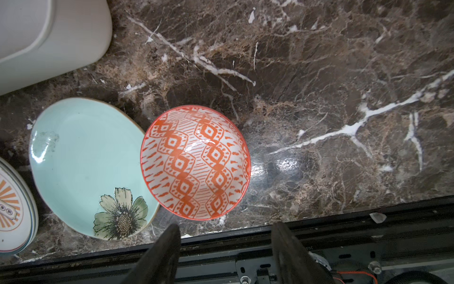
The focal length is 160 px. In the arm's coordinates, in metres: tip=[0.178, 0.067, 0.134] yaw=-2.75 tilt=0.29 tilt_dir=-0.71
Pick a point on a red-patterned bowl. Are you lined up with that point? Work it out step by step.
Red-patterned bowl: pixel (194, 155)
Going straight down, the gripper lands at: (235, 171)
Gap right in the picture: about -0.049 m
Gap up in the picture: about 0.014 m
Picture right, in the arm's axes = (cos(yaw), sin(yaw)) = (cos(-2.75), sin(-2.75)) = (-0.924, -0.382)
Picture up, in the arm's axes = (-sin(yaw), cos(yaw)) = (0.382, -0.924)
Move = gap right * picture right + gap up * picture up = -0.049 * (-0.924, -0.382) + 0.014 * (0.382, -0.924) = (0.051, 0.006) m
Goal = tip + move = (0.178, 0.067) + (0.051, 0.006) = (0.229, 0.073) m
Length of the move = sqrt(0.051^2 + 0.006^2) = 0.051 m
Lined up (within 0.02 m)? 0.051 >= 0.02, so no
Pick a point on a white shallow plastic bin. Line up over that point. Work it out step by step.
White shallow plastic bin: pixel (55, 34)
Going straight down, the gripper lands at: (235, 171)
Gap right in the picture: about -0.153 m
Gap up in the picture: about 0.124 m
Picture right, in the arm's axes = (cos(yaw), sin(yaw)) = (cos(-2.75), sin(-2.75)) = (-0.924, -0.382)
Picture up, in the arm's axes = (-sin(yaw), cos(yaw)) = (0.382, -0.924)
Move = gap right * picture right + gap up * picture up = -0.153 * (-0.924, -0.382) + 0.124 * (0.382, -0.924) = (0.189, -0.056) m
Goal = tip + move = (0.178, 0.067) + (0.189, -0.056) = (0.367, 0.011) m
Length of the move = sqrt(0.189^2 + (-0.056)^2) = 0.197 m
Lined up already (within 0.02 m)? 0.197 >= 0.02, so no
